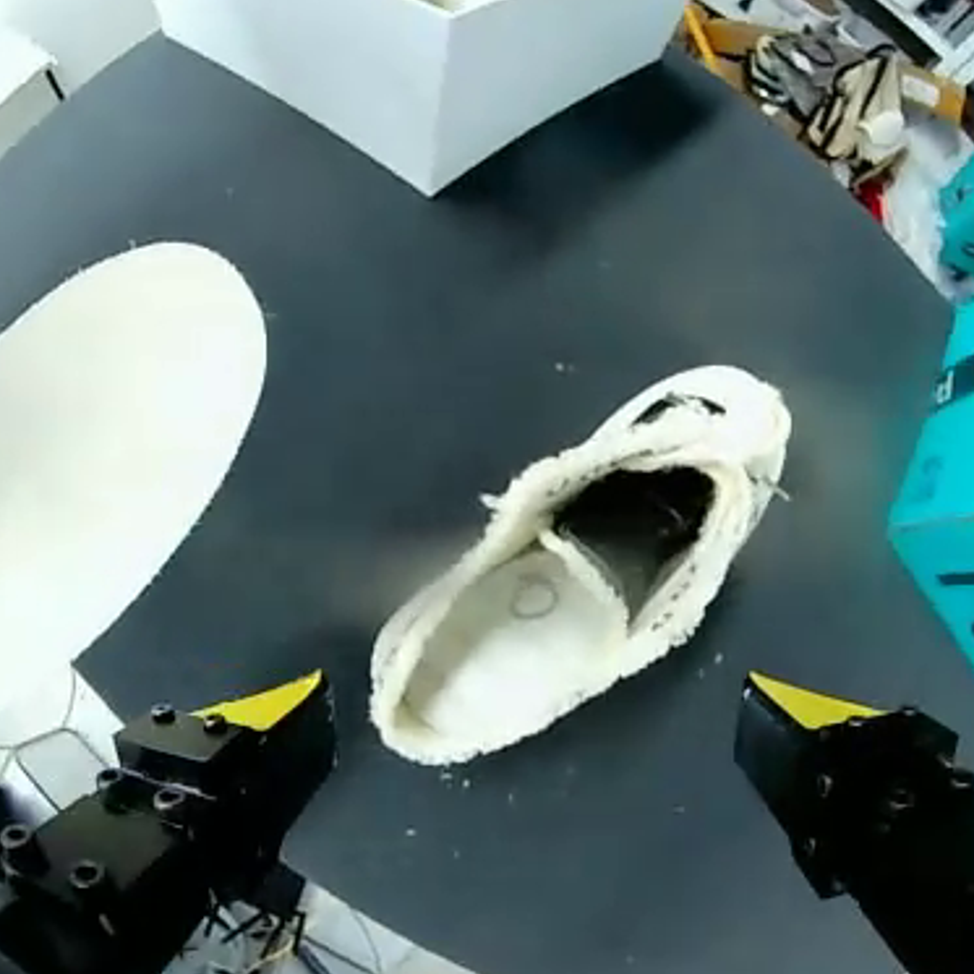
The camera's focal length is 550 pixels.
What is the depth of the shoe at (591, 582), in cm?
20.3
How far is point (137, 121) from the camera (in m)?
0.27
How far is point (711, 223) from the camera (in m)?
0.36
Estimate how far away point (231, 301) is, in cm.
11.7
